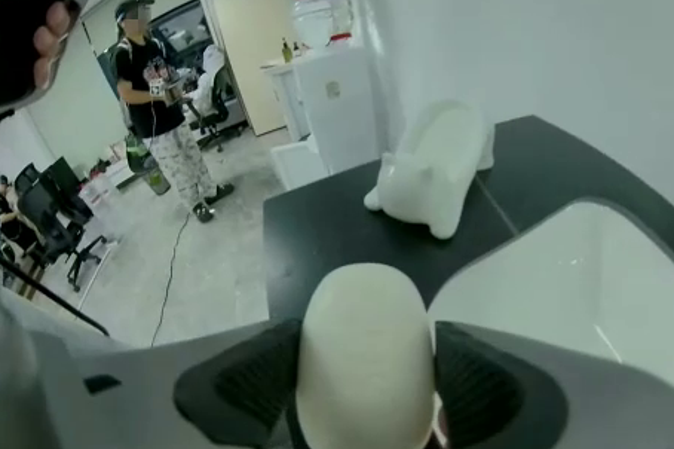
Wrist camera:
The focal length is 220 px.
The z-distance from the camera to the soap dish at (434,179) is 0.172 m.
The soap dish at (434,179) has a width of 0.076 m.
